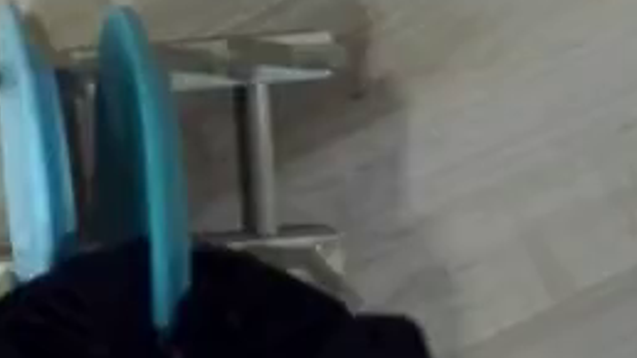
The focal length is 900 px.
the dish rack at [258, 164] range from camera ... 0.310 meters
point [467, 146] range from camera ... 0.332 meters
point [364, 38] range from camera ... 0.319 meters
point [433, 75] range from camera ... 0.326 meters
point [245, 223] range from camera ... 0.314 meters
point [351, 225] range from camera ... 0.327 meters
